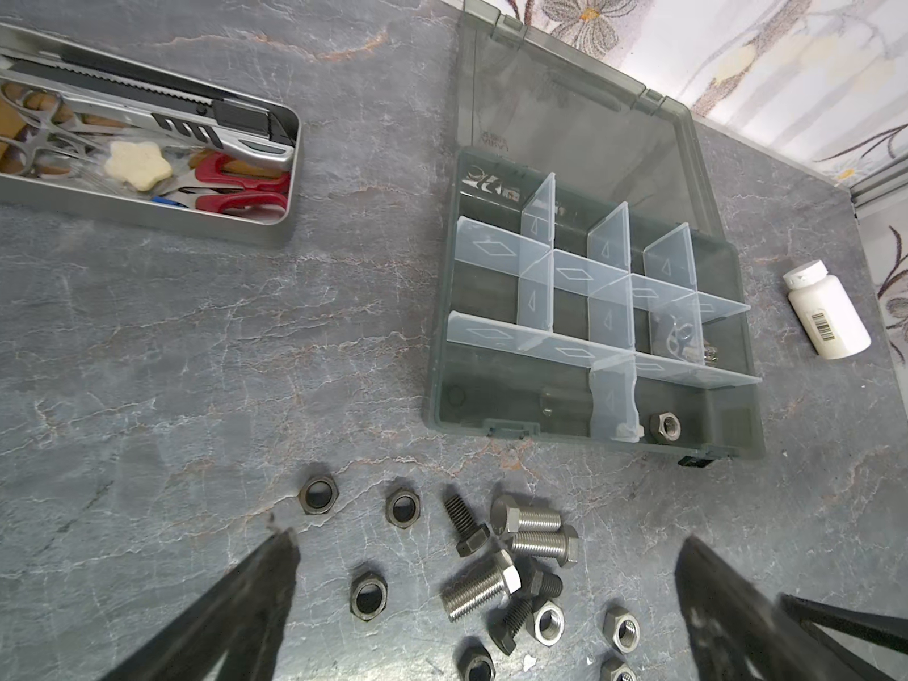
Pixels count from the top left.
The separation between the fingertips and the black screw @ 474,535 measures 0.167 meters.
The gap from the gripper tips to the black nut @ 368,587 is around 0.179 meters.
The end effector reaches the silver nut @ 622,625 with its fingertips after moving 0.107 meters to the right, 0.227 meters down and 0.103 meters forward.
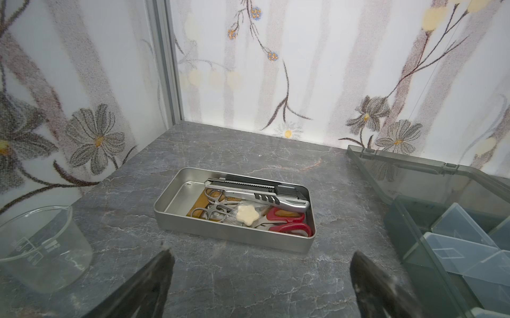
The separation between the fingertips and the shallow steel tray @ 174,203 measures 0.189 meters.
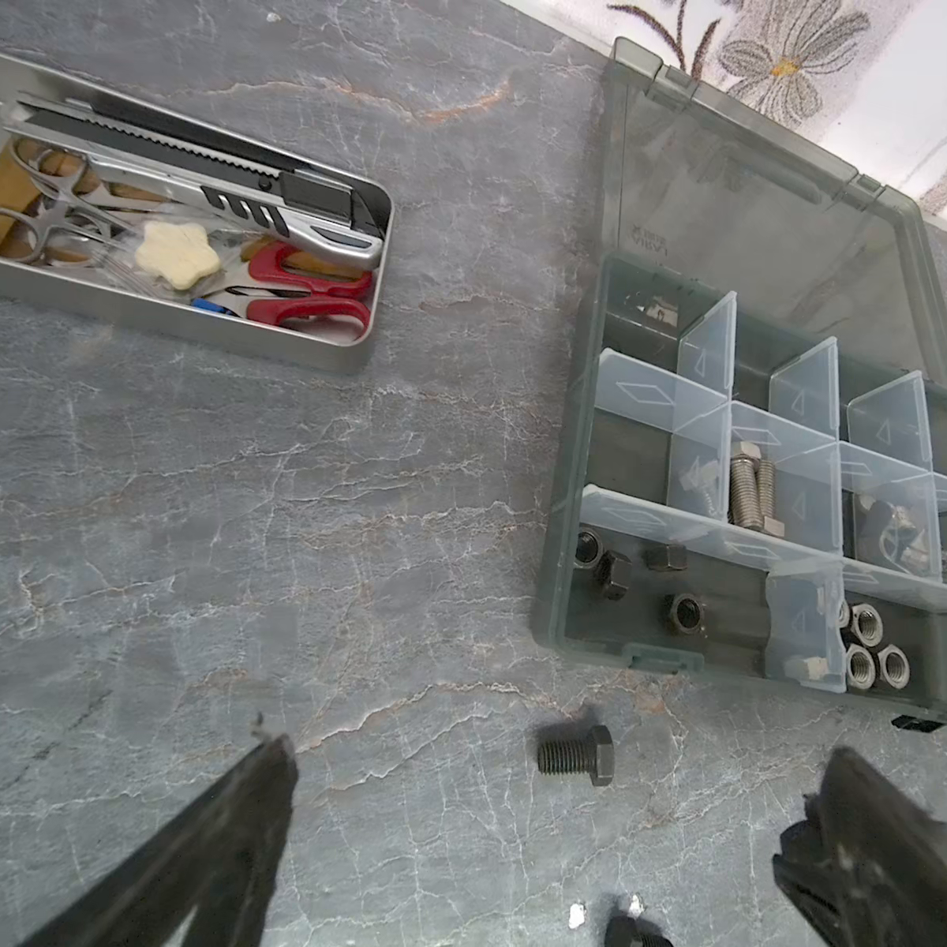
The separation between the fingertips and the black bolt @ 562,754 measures 0.163 meters.
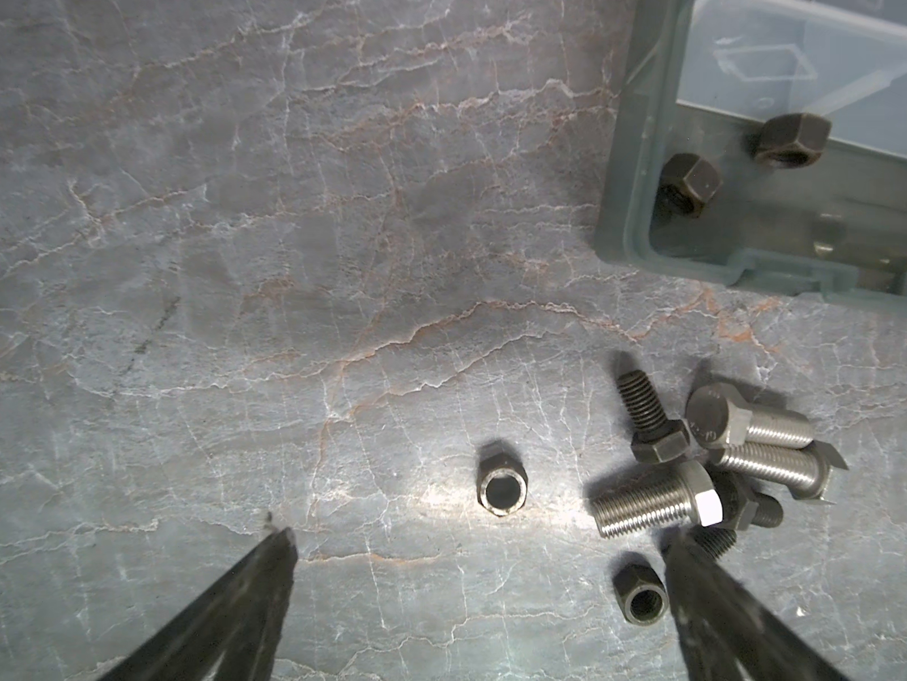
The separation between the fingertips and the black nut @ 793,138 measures 0.170 meters.
